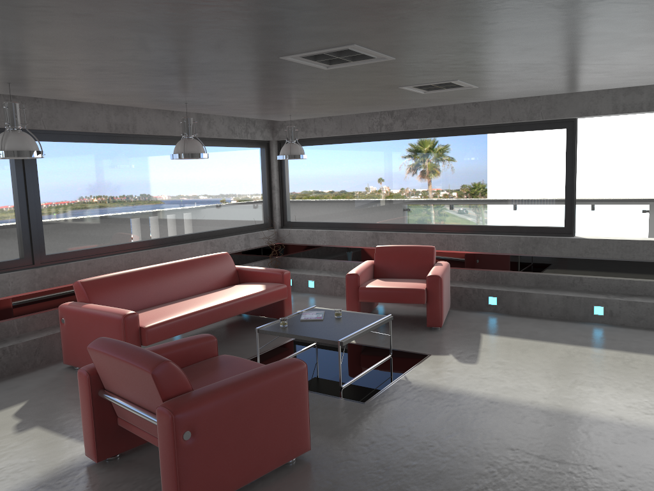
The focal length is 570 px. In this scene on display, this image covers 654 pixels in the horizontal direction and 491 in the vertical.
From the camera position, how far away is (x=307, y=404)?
3.74 m

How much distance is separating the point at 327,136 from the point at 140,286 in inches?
160

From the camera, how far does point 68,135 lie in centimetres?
649

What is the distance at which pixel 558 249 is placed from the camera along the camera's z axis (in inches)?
287

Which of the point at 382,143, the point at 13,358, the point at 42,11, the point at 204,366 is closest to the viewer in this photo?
the point at 42,11

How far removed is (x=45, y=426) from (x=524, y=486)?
354 centimetres

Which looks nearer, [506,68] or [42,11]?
[42,11]

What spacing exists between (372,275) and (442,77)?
336cm

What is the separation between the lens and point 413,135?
8.30 metres

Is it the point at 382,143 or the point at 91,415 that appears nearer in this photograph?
the point at 91,415

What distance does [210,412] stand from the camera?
3155 millimetres

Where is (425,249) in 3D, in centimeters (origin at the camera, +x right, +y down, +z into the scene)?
(130, 5, 746)

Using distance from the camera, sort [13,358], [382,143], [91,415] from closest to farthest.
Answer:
[91,415], [13,358], [382,143]

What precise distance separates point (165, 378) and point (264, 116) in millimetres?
4856

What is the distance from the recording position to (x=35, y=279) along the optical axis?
613 cm

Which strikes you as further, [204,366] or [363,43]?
[204,366]

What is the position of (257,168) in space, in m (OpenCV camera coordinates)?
(-1.16, -1.28, 9.41)

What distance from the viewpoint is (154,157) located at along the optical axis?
7.62 meters

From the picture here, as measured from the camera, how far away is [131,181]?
7.31 meters

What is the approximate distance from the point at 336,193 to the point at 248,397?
6.12 meters

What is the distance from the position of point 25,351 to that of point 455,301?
5203 millimetres

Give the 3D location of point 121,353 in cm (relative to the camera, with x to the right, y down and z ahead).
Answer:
(-122, 64, 335)

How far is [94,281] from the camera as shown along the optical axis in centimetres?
589
